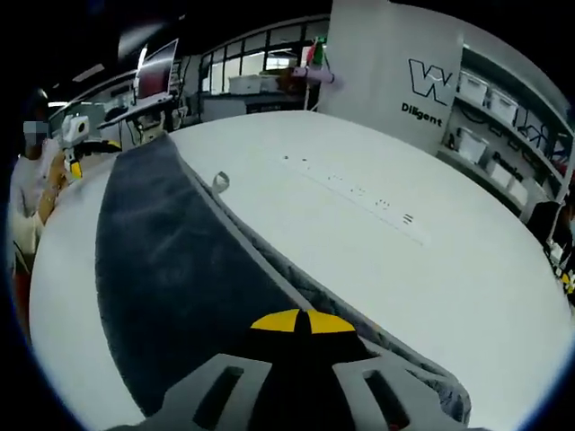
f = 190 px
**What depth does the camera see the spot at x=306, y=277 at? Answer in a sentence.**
From where the picture was taken, the spot at x=306, y=277 is about 5.8 inches away.

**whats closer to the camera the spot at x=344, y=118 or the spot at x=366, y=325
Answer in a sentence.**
Comparing the spot at x=344, y=118 and the spot at x=366, y=325, the smaller distance from the camera belongs to the spot at x=366, y=325.

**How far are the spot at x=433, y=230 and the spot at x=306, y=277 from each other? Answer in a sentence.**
The distance from the spot at x=433, y=230 to the spot at x=306, y=277 is 7.9 inches.

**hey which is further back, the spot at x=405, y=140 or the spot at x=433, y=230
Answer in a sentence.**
Measured from the camera, the farther of the spot at x=405, y=140 and the spot at x=433, y=230 is the spot at x=405, y=140.

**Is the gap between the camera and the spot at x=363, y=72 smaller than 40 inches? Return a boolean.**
false

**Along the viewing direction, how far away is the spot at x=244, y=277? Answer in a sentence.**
The range from the camera to the spot at x=244, y=277 is 5.2 inches.

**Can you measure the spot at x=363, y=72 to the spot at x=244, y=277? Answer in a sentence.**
The distance of the spot at x=363, y=72 from the spot at x=244, y=277 is about 104.0 inches.

